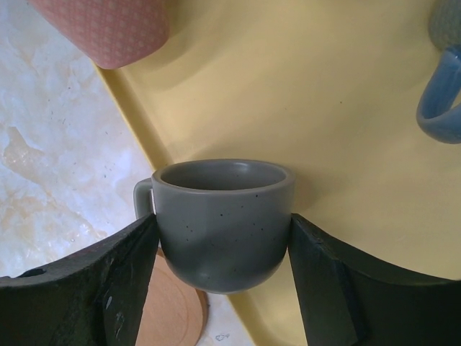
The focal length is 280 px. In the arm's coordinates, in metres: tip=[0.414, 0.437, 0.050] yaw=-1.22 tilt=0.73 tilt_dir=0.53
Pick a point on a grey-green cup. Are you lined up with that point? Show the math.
Grey-green cup: pixel (223, 210)
Where the gripper would land, going straight down: (223, 213)
Gap right in the picture ~ 0.007 m
Gap up in the picture ~ 0.013 m
Picture right, in the arm's axes = (cos(yaw), sin(yaw)) = (cos(-1.22), sin(-1.22)) = (0.344, -0.939)
Picture up, in the arm's axes = (-sin(yaw), cos(yaw)) = (0.939, 0.344)
Move = gap right * picture right + gap up * picture up = 0.007 * (0.344, -0.939) + 0.013 * (0.939, 0.344) = (0.015, -0.002) m
Target = tip + move = (0.414, 0.437) + (0.015, -0.002) = (0.429, 0.435) m
Distance to move = sqrt(0.015**2 + (-0.002)**2) = 0.015 m
Lined up (within 0.02 m)? 0.015 < 0.02, so yes
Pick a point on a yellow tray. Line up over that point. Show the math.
Yellow tray: pixel (307, 86)
Where the gripper would land, going straight down: (223, 213)
Gap right in the picture ~ 0.043 m
Gap up in the picture ~ 0.067 m
Picture right, in the arm's axes = (cos(yaw), sin(yaw)) = (cos(-1.22), sin(-1.22)) = (0.344, -0.939)
Picture up, in the arm's axes = (-sin(yaw), cos(yaw)) = (0.939, 0.344)
Move = gap right * picture right + gap up * picture up = 0.043 * (0.344, -0.939) + 0.067 * (0.939, 0.344) = (0.078, -0.017) m
Target = tip + move = (0.414, 0.437) + (0.078, -0.017) = (0.492, 0.420) m
Distance to move = sqrt(0.078**2 + (-0.017)**2) = 0.080 m
Already lined up (within 0.02 m)? 0.080 >= 0.02, so no
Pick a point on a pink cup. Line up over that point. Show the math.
Pink cup: pixel (117, 32)
Where the gripper would land, going straight down: (223, 213)
Gap right in the picture ~ -0.043 m
Gap up in the picture ~ 0.085 m
Picture right, in the arm's axes = (cos(yaw), sin(yaw)) = (cos(-1.22), sin(-1.22)) = (0.344, -0.939)
Picture up, in the arm's axes = (-sin(yaw), cos(yaw)) = (0.939, 0.344)
Move = gap right * picture right + gap up * picture up = -0.043 * (0.344, -0.939) + 0.085 * (0.939, 0.344) = (0.065, 0.070) m
Target = tip + move = (0.414, 0.437) + (0.065, 0.070) = (0.479, 0.507) m
Distance to move = sqrt(0.065**2 + 0.070**2) = 0.096 m
Already lined up (within 0.02 m)? 0.096 >= 0.02, so no
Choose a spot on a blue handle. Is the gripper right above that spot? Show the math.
Blue handle: pixel (439, 120)
Where the gripper would land, going straight down: (223, 213)
Gap right in the picture ~ 0.079 m
Gap up in the picture ~ 0.047 m
Picture right, in the arm's axes = (cos(yaw), sin(yaw)) = (cos(-1.22), sin(-1.22)) = (0.344, -0.939)
Picture up, in the arm's axes = (-sin(yaw), cos(yaw)) = (0.939, 0.344)
Move = gap right * picture right + gap up * picture up = 0.079 * (0.344, -0.939) + 0.047 * (0.939, 0.344) = (0.071, -0.058) m
Target = tip + move = (0.414, 0.437) + (0.071, -0.058) = (0.485, 0.379) m
Distance to move = sqrt(0.071**2 + (-0.058)**2) = 0.092 m
Lined up (within 0.02 m)? 0.092 >= 0.02, so no
